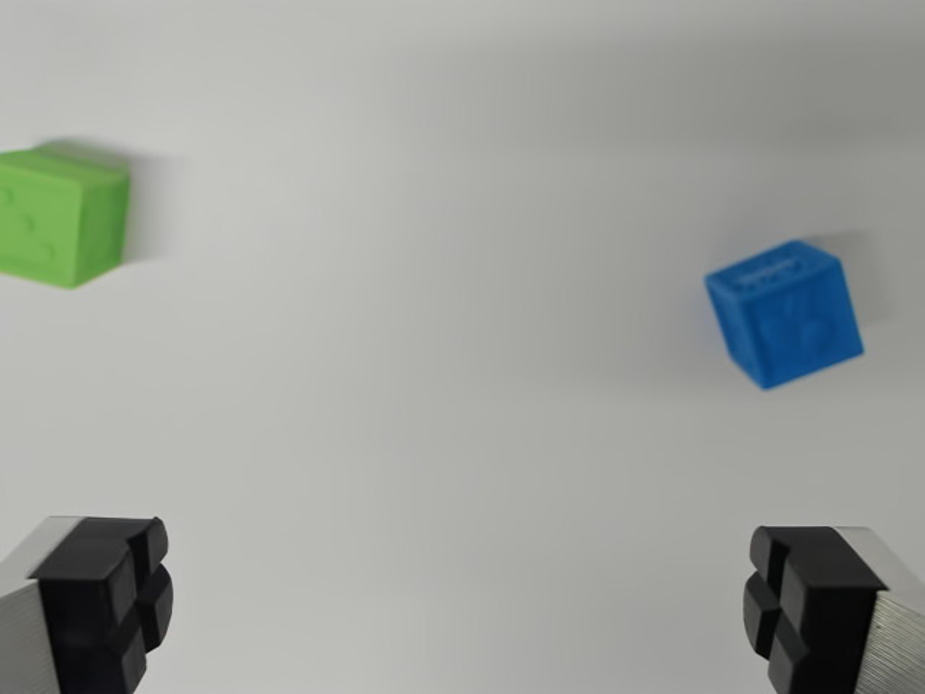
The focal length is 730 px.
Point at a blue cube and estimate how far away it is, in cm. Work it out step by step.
Pixel: (785, 313)
Opposite edges: (723, 335), (847, 290)
Span in pixels = √((847 − 723)² + (335 − 290)²) = 132 px
Real span ≈ 6.7 cm
Distance from the camera = focal length × real span / span in pixels = 730 × 6.7 / 132 = 37.1 cm
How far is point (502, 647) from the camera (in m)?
0.502
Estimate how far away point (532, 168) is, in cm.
40.2
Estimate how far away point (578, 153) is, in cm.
39.9
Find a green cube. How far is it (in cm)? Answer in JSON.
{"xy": [58, 217], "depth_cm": 35.6}
